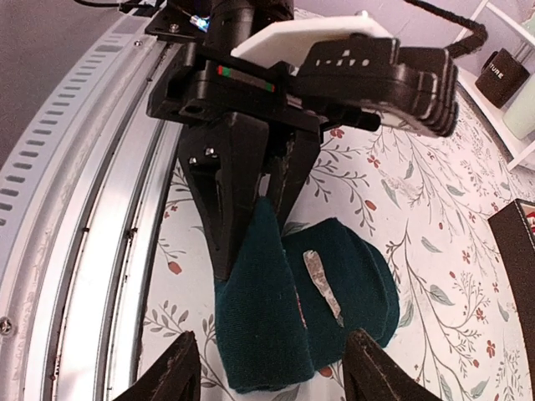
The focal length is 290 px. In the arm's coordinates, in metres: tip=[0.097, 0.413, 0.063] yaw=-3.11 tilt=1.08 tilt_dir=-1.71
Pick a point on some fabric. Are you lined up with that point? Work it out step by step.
Fabric: at (272, 350)
Where the gripper would land if it went straight down: (260, 348)
Error right in the image ≈ 0.004 m
Error up in the image ≈ -0.001 m
Image right, in the arm's axes = (cos(yaw), sin(yaw)) = (cos(-3.11), sin(-3.11)) = (-1.000, -0.032)
Image up, in the arm's axes = (-sin(yaw), cos(yaw)) = (0.032, -1.000)
Move = error right × image right + error up × image up = 0.004 × (-1.000, -0.032) + (-0.001) × (0.032, -1.000) = (-0.004, 0.001) m
Target = tip + move = (0.097, 0.413) + (-0.004, 0.001) = (0.093, 0.414) m
Length of the move = √((-0.004)² + 0.001²) = 0.004 m
Lined up (within 0.02 m)? 0.004 < 0.02, so yes
